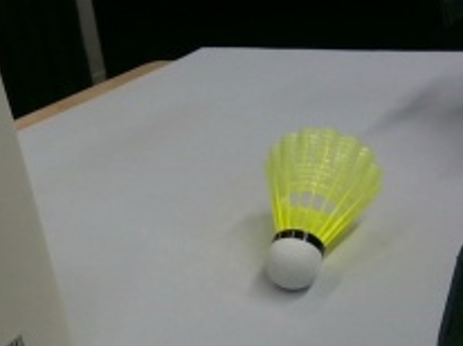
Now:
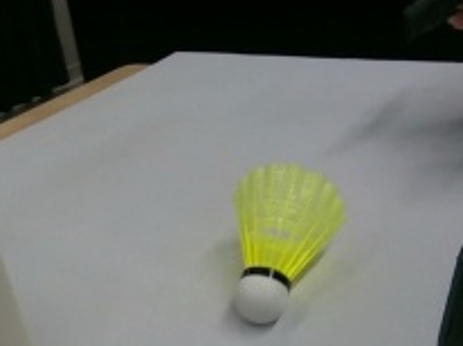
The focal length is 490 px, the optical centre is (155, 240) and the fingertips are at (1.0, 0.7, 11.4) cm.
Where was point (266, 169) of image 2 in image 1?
[299, 134]
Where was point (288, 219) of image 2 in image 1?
[322, 182]
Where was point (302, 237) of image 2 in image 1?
[336, 201]
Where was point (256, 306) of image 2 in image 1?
[288, 271]
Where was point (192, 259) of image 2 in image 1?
[221, 230]
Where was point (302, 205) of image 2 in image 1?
[336, 169]
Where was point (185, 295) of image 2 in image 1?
[214, 263]
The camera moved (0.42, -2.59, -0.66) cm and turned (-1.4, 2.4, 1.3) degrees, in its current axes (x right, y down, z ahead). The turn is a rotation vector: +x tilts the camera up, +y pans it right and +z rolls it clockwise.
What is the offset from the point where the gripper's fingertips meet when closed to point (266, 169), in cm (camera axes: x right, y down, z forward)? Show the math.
Same point in image 1: (299, 134)
Lens distortion: small
With the camera's turn undone = (299, 134) rotated by (1.4, -2.4, -1.3) degrees = (275, 120)
Disparity in y = 120 − 169 = -49 px
Pixels from centre = 120 − 240 = -120 px
Depth = (focal length × move down − pixels from centre × move ahead) ÷ disparity = (490 × (-2.59) − (-120) × (-0.66)) ÷ (-49) = (-1269.1 − 79.2) ÷ (-49) = -1348.3 ÷ (-49) = 27.5 cm
Right of the camera = (x − centre x) × depth ÷ focal length = (266 − 155) × 27.5 ÷ 490 = 6.2 cm
Down from the camera = (y − centre y) × depth ÷ focal length = (169 − 240) × 27.5 ÷ 490 = -4.0 cm
From the fingertips = (right, down, depth) − fingertips = (6.2, -4.0, 27.5) − (1.0, 0.7, 11.4) = (5.2, -4.7, 16.1) cm
Between the fingers? no
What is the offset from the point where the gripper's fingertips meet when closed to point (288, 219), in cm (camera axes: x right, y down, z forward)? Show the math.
Same point in image 1: (322, 182)
Lens distortion: small
With the camera's turn undone = (322, 182) rotated by (1.4, -2.4, -1.3) degrees = (298, 167)
Disparity in y = 167 − 219 = -52 px
Pixels from centre = 167 − 240 = -73 px
Depth = (focal length × move down − pixels from centre × move ahead) ÷ disparity = (490 × (-2.59) − (-73) × (-0.66)) ÷ (-52) = (-1269.1 − 48.18) ÷ (-52) = -1317.28 ÷ (-52) = 25.3 cm
Right of the camera = (x − centre x) × depth ÷ focal length = (288 − 155) × 25.3 ÷ 490 = 6.9 cm
Down from the camera = (y − centre y) × depth ÷ focal length = (219 − 240) × 25.3 ÷ 490 = -1.1 cm
From the fingertips = (right, down, depth) − fingertips = (6.9, -1.1, 25.3) − (1.0, 0.7, 11.4) = (5.9, -1.8, 13.9) cm
Between the fingers? no
